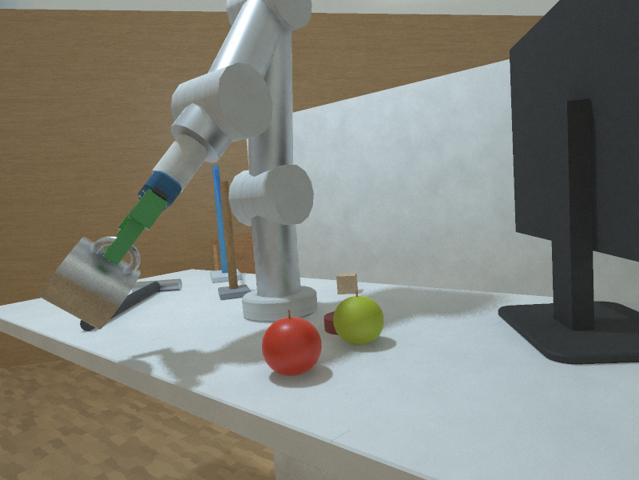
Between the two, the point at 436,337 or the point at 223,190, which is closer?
the point at 436,337

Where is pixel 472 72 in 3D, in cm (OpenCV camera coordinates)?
(35.9, -39.3, 107.8)

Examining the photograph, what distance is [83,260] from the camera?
516mm

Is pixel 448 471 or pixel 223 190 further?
pixel 223 190

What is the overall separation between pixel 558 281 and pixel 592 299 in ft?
0.15

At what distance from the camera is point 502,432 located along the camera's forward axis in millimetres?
355

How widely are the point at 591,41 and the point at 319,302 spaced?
0.56m

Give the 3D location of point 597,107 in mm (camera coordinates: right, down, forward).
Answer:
(310, -148, 512)

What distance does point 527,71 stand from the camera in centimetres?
71.3

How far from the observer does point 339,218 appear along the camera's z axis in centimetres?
138.4

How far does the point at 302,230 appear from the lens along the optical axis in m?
1.49

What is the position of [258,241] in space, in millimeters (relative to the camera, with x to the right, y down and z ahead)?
(-100, 2, 749)

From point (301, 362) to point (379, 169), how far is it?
34.55 inches

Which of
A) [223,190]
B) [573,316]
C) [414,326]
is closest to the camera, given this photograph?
[573,316]

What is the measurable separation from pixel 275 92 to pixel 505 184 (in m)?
0.60

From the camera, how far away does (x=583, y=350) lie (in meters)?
0.49

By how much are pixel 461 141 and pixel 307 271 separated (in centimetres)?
64.2

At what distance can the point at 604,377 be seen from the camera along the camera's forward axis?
440mm

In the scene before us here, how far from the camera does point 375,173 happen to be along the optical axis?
4.215 feet

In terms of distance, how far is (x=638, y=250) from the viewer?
1.480 feet

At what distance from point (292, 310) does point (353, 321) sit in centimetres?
18.7

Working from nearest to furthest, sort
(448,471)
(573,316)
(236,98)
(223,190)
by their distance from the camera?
(448,471)
(573,316)
(236,98)
(223,190)
